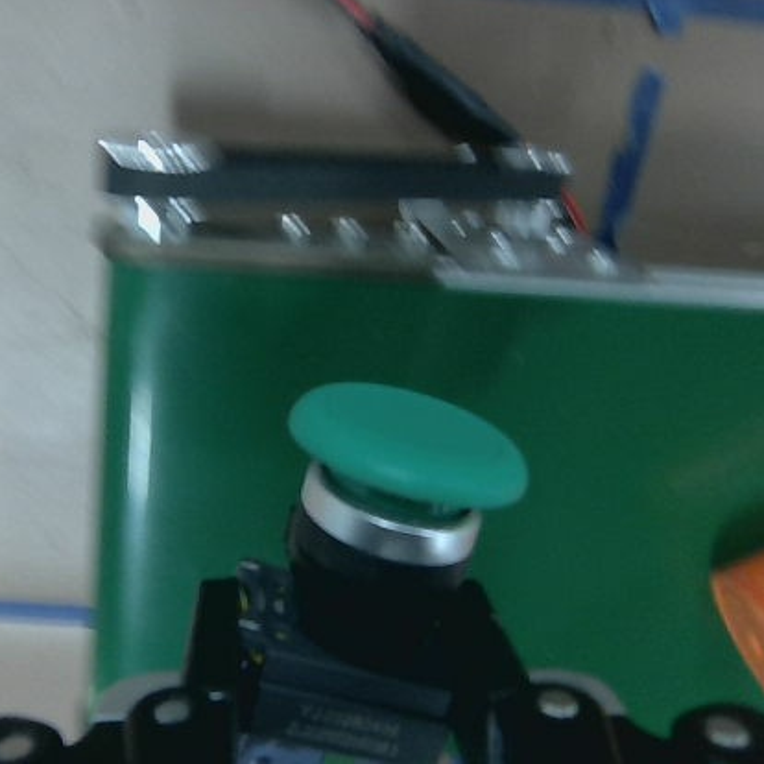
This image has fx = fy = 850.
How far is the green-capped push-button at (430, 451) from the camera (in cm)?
14.3
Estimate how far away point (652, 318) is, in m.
0.21
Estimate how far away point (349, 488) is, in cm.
14.3
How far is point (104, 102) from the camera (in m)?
0.26
